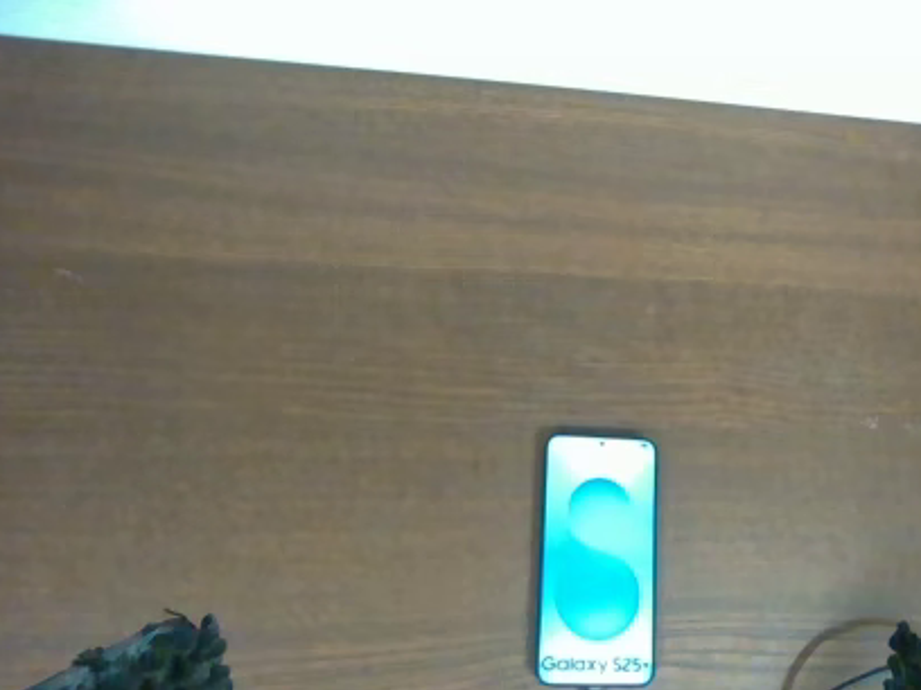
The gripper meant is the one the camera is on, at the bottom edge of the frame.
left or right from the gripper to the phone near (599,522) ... right
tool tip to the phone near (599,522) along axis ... 12.9 in
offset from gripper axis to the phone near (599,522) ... 0.7 in right; 8.1 in down
